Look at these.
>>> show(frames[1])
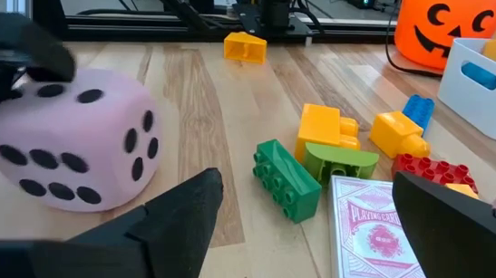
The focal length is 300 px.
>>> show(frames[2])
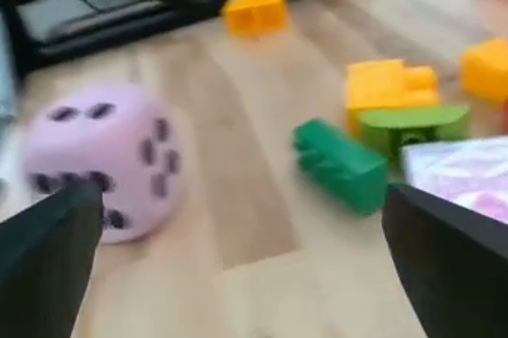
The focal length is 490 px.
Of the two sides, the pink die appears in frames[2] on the left.
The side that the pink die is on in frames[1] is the left.
